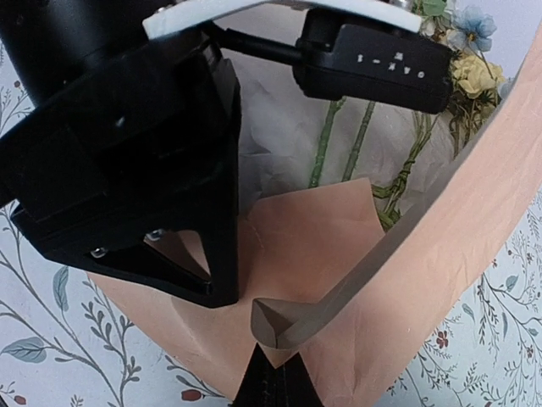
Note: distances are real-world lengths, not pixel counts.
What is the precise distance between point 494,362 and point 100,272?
0.983ft

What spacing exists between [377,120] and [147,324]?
0.21 meters

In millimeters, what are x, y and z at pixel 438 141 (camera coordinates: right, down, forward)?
(154, -56, 234)

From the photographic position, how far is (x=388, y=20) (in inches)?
2.40

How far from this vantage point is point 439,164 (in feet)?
0.74

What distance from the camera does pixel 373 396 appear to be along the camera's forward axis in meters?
0.14

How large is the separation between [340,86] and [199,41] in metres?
0.04

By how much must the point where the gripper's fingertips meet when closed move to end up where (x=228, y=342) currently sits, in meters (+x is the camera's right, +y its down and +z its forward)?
(-0.022, 0.013, 0.029)

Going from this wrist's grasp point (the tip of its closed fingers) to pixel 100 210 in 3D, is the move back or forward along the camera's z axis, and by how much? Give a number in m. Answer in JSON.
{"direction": "back", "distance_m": 0.033}

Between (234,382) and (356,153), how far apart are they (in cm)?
16.5

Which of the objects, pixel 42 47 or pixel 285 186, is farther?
pixel 285 186

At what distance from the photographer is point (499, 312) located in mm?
196

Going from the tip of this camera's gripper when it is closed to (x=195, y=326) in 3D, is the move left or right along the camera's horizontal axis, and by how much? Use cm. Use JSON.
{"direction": "left", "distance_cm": 3.7}

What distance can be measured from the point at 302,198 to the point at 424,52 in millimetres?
106

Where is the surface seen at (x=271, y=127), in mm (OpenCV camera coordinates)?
(-1, -49, 187)

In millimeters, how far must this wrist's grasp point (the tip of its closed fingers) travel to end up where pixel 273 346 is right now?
12

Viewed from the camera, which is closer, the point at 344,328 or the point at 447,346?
the point at 344,328

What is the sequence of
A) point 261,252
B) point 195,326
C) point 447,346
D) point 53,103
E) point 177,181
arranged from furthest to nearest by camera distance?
1. point 447,346
2. point 261,252
3. point 195,326
4. point 177,181
5. point 53,103

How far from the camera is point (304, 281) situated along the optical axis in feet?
0.47

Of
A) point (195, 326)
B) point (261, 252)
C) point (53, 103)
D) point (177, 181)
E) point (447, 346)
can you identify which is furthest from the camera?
point (447, 346)

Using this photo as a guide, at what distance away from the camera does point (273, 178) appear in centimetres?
17.5

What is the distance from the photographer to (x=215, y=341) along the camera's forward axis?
122 mm

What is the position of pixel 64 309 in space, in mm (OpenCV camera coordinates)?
(-111, 57, 119)

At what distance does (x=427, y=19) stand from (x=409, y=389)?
39.8 centimetres

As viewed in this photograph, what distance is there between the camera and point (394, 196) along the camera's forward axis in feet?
0.64

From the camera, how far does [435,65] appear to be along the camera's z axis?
0.229ft

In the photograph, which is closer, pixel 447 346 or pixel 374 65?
pixel 374 65
